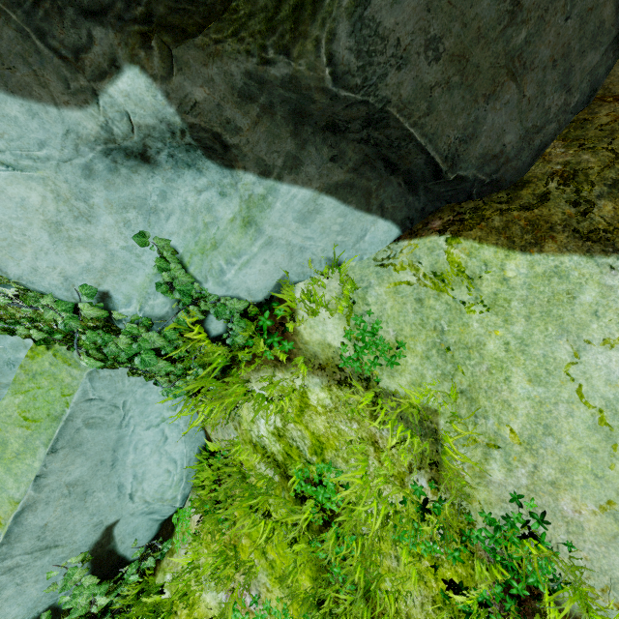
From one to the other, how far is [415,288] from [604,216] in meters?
1.55

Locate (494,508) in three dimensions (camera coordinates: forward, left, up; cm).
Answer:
(244, -146, -157)

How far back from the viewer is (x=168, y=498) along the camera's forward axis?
167 inches

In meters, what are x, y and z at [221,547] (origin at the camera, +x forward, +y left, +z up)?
(3.75, 1.07, -2.89)

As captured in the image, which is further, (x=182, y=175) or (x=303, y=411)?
(x=303, y=411)

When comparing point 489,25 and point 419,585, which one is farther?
point 419,585

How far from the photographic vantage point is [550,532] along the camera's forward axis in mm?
2285

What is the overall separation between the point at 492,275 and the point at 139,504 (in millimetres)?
5017

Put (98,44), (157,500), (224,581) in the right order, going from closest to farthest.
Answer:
1. (98,44)
2. (224,581)
3. (157,500)

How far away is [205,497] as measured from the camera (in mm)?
3986

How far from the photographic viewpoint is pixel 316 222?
281 centimetres

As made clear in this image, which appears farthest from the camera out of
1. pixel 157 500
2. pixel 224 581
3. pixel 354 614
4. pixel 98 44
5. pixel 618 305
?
pixel 157 500

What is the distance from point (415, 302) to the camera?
2797mm

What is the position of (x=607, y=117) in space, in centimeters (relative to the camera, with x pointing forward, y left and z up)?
(281, -271, 174)

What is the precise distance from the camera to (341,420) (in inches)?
122

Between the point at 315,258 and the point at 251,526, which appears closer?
the point at 315,258

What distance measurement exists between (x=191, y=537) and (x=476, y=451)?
148 inches

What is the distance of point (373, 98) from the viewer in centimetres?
202

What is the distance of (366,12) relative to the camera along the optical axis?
67.9 inches

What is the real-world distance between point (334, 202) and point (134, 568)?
4926 mm

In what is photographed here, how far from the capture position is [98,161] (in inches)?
90.5

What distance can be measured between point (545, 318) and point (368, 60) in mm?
2273

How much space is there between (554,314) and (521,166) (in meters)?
1.31
